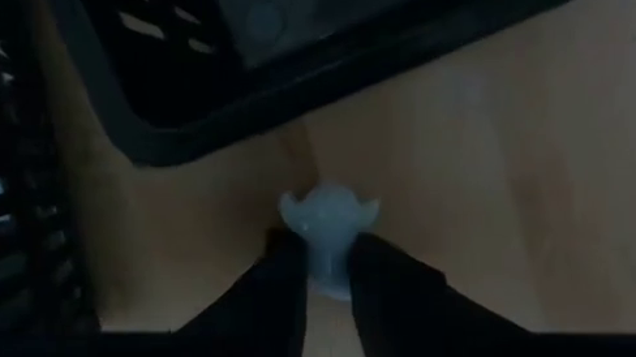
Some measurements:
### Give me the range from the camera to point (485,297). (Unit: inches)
4.0 in

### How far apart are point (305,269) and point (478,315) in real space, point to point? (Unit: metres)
0.038 m

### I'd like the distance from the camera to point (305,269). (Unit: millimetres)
90 mm

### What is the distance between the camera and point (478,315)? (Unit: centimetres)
6.4 cm

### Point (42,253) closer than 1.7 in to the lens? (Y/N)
N

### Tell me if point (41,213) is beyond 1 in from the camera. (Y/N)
Y

